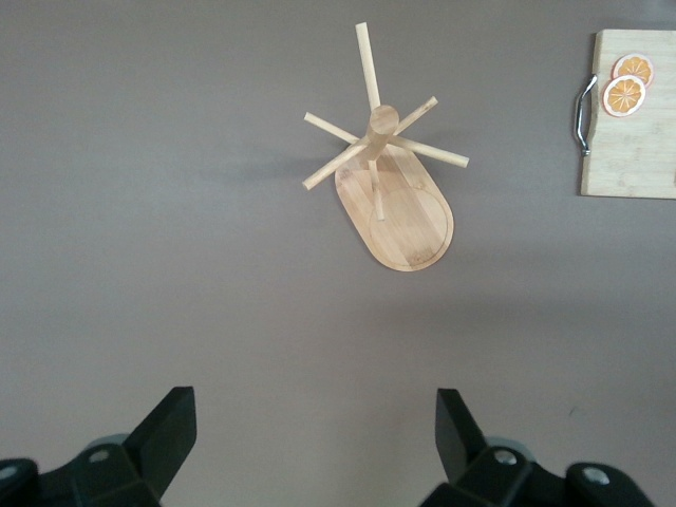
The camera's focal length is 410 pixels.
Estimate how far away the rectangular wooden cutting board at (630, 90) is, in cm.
58.7
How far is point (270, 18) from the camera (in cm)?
60.1
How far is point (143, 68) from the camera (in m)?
0.61
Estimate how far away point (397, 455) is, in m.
0.68
